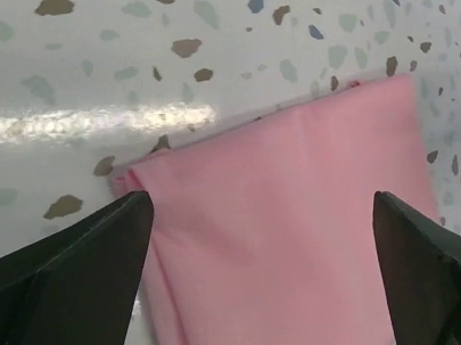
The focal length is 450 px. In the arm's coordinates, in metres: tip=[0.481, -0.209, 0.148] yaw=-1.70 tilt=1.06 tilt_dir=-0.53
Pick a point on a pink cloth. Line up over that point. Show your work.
Pink cloth: pixel (263, 277)
Spot straight below the gripper: (134, 186)
Error right in the image: about 0.073 m
Error up in the image: about -0.056 m
Image right, in the arm's axes = (cos(yaw), sin(yaw)) = (cos(-1.70), sin(-1.70)) = (-0.129, -0.992)
Image up, in the arm's axes = (-sin(yaw), cos(yaw)) = (0.992, -0.129)
Move = error right * image right + error up * image up = 0.073 * (-0.129, -0.992) + (-0.056) * (0.992, -0.129) = (-0.065, -0.065) m
New position = tip + move = (0.481, -0.209) + (-0.065, -0.065) = (0.416, -0.274) m
Distance to move = sqrt((-0.065)^2 + (-0.065)^2) = 0.092 m
Lined up before moving (within 0.02 m)? 0.092 >= 0.02, so no
